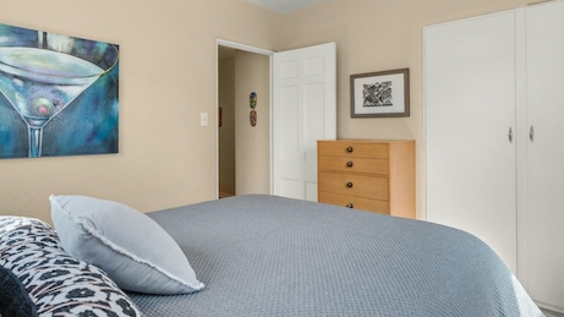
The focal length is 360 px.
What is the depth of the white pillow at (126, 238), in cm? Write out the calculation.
Opposite edges: (48, 197), (197, 291)
Actual span: about 43.6 cm
Span in pixels = sqrt((197 - 48)^2 + (291 - 197)^2) = 176 px
Distance from the camera = focal length * actual span / span in pixels = 360 * 43.6 / 176 = 89.2 cm
